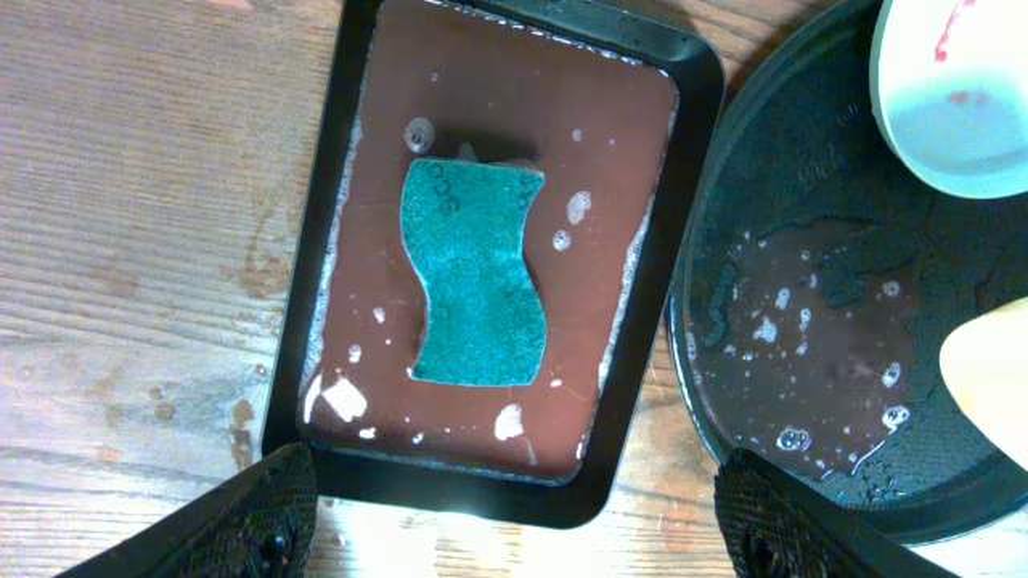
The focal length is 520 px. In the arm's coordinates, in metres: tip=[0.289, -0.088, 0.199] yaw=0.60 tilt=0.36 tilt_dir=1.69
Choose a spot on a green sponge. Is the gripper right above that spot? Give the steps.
Green sponge: at (471, 275)
Where the gripper would land: (456, 304)
Offset right in the image: about 0.007 m
Offset up in the image: about 0.016 m
Image right, in the arm's axes = (cos(yaw), sin(yaw)) = (cos(0.60), sin(0.60)) = (0.825, 0.565)
Image up, in the arm's axes = (-sin(yaw), cos(yaw)) = (-0.565, 0.825)
Move = offset right * image right + offset up * image up = 0.007 * (0.825, 0.565) + 0.016 * (-0.565, 0.825) = (-0.003, 0.017) m
Goal = tip + move = (0.289, -0.088) + (-0.003, 0.017) = (0.286, -0.071) m
Distance to move = sqrt((-0.003)^2 + 0.017^2) = 0.017 m
Lined up (within 0.02 m)? 0.017 < 0.02, so yes
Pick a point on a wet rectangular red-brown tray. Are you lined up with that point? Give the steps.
Wet rectangular red-brown tray: at (322, 305)
Where the gripper would land: (456, 304)
Offset right in the image: about -0.072 m
Offset up in the image: about -0.003 m
Image right, in the arm's axes = (cos(yaw), sin(yaw)) = (cos(0.60), sin(0.60)) = (0.825, 0.565)
Image up, in the arm's axes = (-sin(yaw), cos(yaw)) = (-0.565, 0.825)
Move = offset right * image right + offset up * image up = -0.072 * (0.825, 0.565) + (-0.003) * (-0.565, 0.825) = (-0.058, -0.043) m
Goal = tip + move = (0.289, -0.088) + (-0.058, -0.043) = (0.231, -0.131) m
Distance to move = sqrt((-0.058)^2 + (-0.043)^2) = 0.072 m
Lined up (within 0.02 m)? 0.072 >= 0.02, so no
